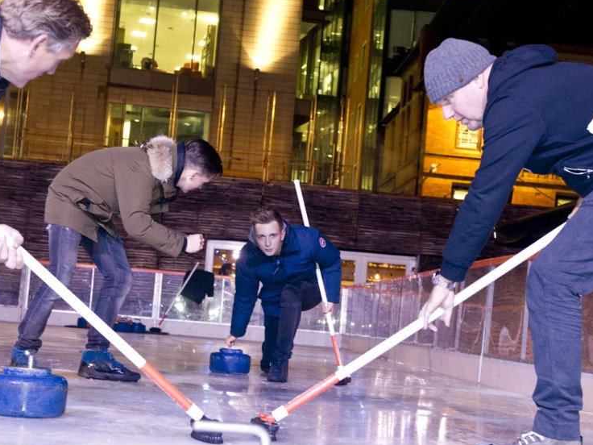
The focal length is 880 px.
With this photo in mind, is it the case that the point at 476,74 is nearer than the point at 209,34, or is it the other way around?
the point at 476,74

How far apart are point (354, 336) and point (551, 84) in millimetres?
11722

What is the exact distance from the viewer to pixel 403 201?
18342 mm

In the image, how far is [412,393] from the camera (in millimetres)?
6023

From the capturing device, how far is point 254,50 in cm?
2110

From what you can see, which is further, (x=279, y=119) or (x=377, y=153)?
(x=377, y=153)

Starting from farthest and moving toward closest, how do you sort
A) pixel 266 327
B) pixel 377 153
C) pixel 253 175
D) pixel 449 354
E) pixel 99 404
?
pixel 377 153, pixel 253 175, pixel 449 354, pixel 266 327, pixel 99 404

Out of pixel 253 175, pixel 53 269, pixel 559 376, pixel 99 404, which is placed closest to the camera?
pixel 559 376

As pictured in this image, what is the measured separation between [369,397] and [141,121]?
16497mm

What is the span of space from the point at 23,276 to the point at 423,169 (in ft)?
36.9

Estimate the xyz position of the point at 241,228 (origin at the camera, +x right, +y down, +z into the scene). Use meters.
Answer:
(-1.12, 0.12, 17.76)

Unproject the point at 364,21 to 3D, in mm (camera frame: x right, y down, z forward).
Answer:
(2404, -7124, 31532)

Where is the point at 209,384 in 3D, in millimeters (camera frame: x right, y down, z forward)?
(-524, 983, 5252)

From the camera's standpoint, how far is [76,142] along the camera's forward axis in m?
19.8

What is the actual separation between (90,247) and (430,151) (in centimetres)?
1850

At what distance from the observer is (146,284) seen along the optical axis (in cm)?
1539

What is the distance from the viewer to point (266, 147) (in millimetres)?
20480

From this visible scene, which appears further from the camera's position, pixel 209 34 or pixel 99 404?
pixel 209 34

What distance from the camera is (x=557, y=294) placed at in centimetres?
286

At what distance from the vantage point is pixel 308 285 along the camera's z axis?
6831 mm

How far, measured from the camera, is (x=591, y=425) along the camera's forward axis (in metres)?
4.70

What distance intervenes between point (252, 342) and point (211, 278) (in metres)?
2.74

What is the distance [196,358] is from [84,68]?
13.6 meters
